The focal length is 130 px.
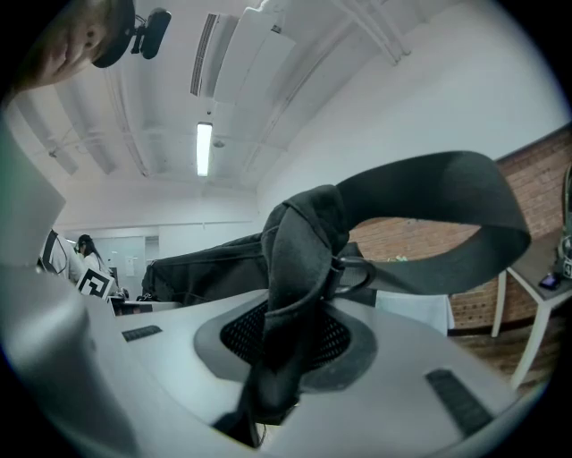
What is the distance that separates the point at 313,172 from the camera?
5.807 feet

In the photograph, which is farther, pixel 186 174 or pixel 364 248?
pixel 186 174

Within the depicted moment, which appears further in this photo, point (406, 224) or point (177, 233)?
point (177, 233)

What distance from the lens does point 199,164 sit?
181.7cm

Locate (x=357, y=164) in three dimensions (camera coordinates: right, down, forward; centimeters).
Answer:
(72.0, -65.4, 124.2)

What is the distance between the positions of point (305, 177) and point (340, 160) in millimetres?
612

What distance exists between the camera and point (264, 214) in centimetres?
309.1

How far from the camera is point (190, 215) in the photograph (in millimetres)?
2542

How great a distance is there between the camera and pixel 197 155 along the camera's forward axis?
164.4 cm

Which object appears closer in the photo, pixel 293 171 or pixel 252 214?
pixel 293 171

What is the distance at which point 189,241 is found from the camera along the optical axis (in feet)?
7.968

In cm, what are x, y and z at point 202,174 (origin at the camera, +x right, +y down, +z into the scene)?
(-150.9, -92.2, 207.1)

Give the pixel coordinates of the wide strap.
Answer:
(429, 214)

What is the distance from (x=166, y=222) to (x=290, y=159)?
276.7cm

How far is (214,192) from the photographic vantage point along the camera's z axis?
290.0 cm

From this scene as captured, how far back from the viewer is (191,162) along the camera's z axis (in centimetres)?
224.8

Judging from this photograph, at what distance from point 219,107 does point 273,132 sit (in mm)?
893

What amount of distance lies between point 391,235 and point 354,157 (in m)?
0.884
